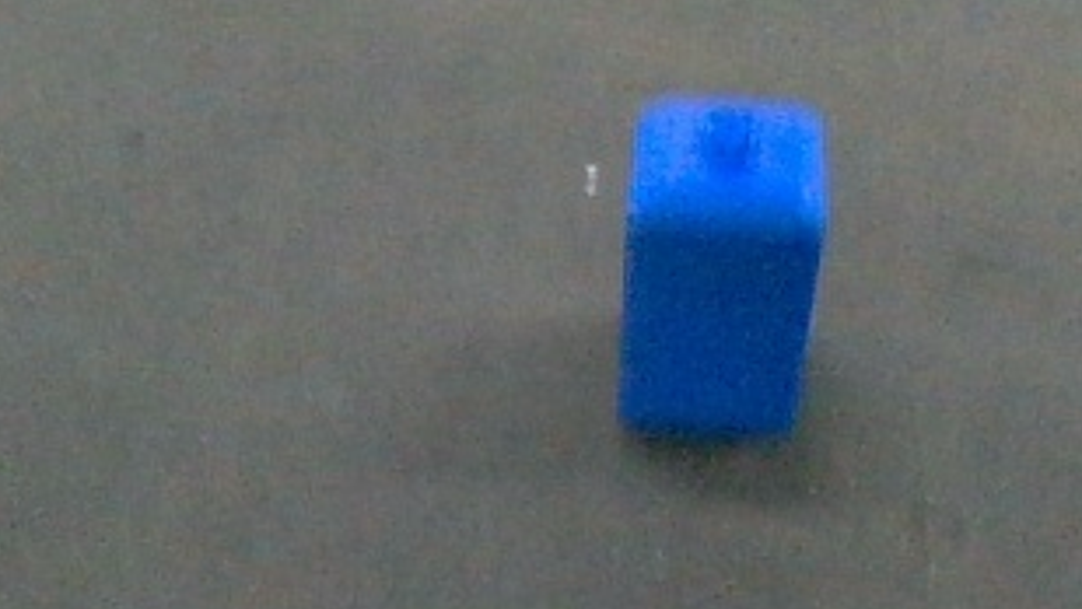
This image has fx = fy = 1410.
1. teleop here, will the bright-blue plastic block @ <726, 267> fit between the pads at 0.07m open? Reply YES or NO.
YES
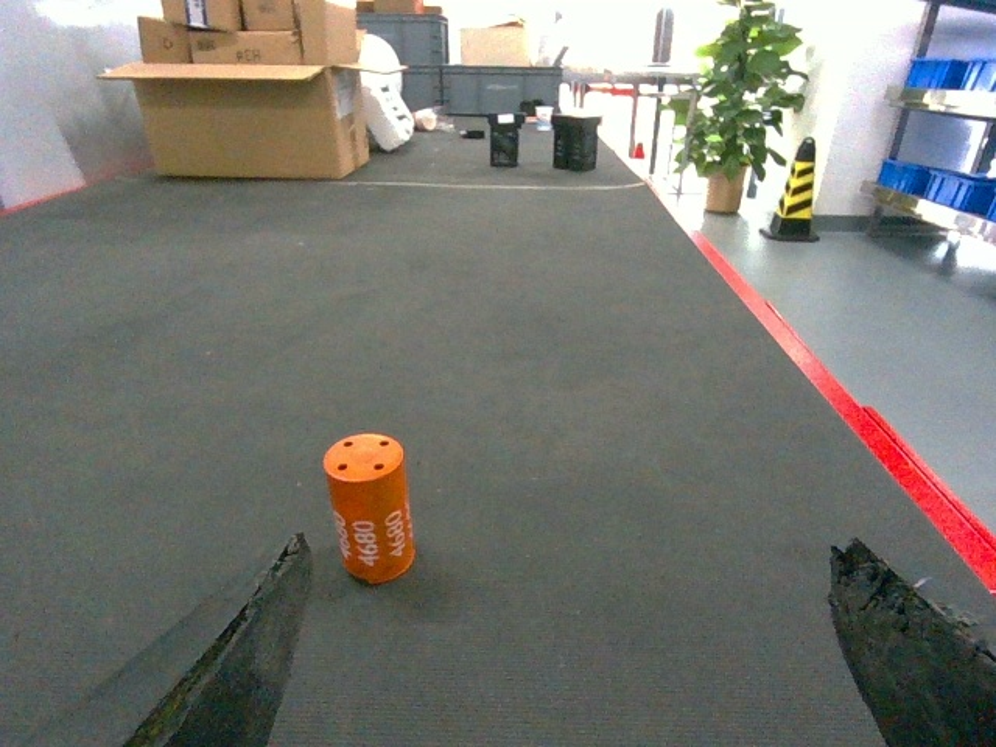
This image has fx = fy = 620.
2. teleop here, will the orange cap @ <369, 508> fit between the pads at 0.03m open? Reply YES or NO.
NO
